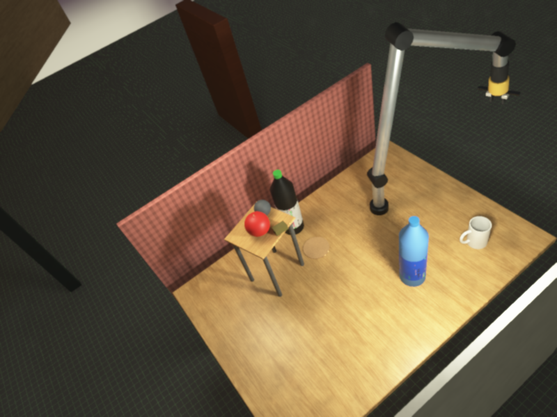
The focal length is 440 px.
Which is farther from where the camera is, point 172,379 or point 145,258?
point 172,379

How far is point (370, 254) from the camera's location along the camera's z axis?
160.4cm

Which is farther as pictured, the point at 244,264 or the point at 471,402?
the point at 244,264

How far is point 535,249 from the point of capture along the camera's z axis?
147.8cm

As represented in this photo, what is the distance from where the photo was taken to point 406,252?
4.430 feet

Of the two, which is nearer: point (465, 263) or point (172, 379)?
point (465, 263)

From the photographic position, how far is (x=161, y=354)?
2305mm

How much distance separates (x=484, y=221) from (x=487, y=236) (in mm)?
55

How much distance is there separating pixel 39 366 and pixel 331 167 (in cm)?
193.6

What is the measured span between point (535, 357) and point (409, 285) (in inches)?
22.75

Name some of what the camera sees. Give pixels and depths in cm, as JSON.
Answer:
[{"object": "bottle", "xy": [413, 253], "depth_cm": 133.7}, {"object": "coaster", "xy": [316, 247], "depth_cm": 167.0}, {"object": "mug", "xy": [475, 236], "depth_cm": 148.0}, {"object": "ball", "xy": [262, 206], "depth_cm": 142.8}]

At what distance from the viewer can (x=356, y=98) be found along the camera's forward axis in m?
1.842

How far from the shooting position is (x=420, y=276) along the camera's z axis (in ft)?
4.739

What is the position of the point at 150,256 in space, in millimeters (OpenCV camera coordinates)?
(-481, 181, 1638)

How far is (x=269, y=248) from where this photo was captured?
1.377m

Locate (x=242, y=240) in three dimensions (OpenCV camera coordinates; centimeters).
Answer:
(-11.6, 10.5, 142.0)

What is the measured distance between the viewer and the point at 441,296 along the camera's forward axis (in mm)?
1442

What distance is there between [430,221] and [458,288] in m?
0.294
